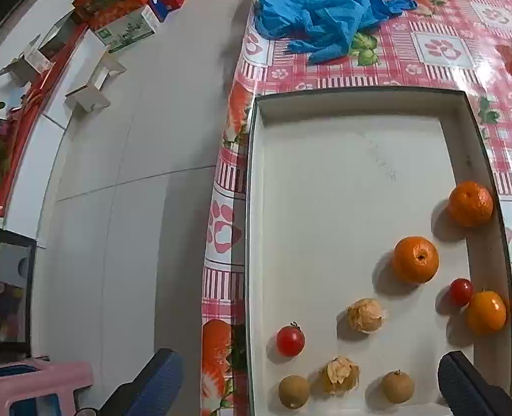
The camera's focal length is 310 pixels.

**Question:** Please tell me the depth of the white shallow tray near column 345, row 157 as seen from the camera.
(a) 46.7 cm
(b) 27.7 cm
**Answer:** (b) 27.7 cm

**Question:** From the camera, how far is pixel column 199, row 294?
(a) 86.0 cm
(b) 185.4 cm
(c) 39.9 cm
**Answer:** (a) 86.0 cm

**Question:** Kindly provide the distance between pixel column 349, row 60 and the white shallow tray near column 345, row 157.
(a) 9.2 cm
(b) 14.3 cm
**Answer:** (b) 14.3 cm

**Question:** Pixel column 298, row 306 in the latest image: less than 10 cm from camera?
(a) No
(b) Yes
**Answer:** (a) No

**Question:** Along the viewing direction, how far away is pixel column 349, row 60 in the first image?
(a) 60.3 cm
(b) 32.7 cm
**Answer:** (b) 32.7 cm

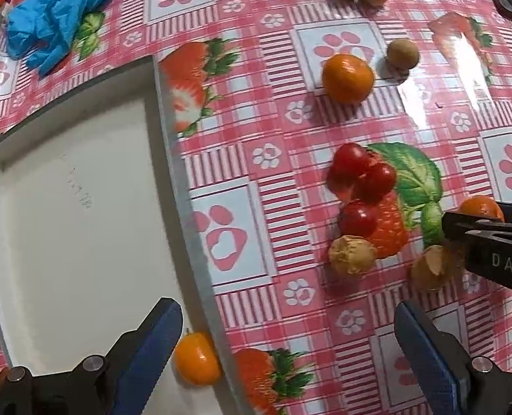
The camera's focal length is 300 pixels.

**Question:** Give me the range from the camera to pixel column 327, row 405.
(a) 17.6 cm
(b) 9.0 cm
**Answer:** (a) 17.6 cm

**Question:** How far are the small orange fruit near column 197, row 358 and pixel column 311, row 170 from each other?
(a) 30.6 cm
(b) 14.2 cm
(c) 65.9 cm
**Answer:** (b) 14.2 cm

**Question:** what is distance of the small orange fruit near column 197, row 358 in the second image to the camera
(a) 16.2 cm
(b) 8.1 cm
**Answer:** (a) 16.2 cm

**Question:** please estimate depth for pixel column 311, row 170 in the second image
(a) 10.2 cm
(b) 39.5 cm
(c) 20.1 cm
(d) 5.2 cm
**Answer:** (c) 20.1 cm

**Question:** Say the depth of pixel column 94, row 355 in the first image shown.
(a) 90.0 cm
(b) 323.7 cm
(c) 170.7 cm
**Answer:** (a) 90.0 cm

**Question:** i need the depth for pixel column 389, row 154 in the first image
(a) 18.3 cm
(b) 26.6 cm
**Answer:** (b) 26.6 cm

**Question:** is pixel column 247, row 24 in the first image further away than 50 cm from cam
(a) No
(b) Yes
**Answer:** (a) No

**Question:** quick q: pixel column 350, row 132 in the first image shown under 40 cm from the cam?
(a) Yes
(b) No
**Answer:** (a) Yes

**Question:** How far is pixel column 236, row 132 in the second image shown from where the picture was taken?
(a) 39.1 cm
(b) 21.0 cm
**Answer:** (b) 21.0 cm

